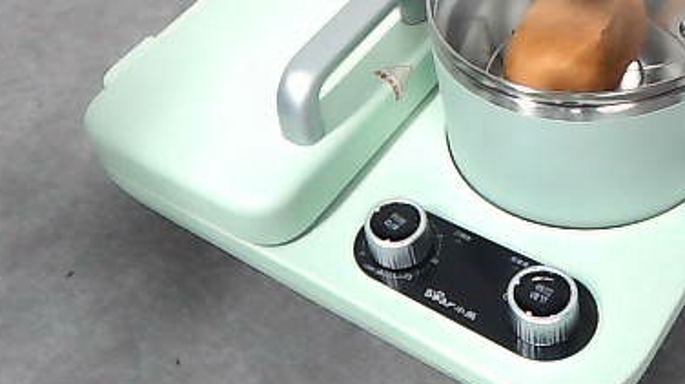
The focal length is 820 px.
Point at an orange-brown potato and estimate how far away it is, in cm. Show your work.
Location: (574, 40)
Edge pixels: (511, 37), (644, 37)
Size in the image = 644 - 511 = 133 px
True size ≈ 6.6 cm
Depth = focal length · true size / size in the image = 820 · 6.6 / 133 = 40.7 cm
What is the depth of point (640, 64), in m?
0.414
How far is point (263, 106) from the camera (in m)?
0.466
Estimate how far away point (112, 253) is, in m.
0.538
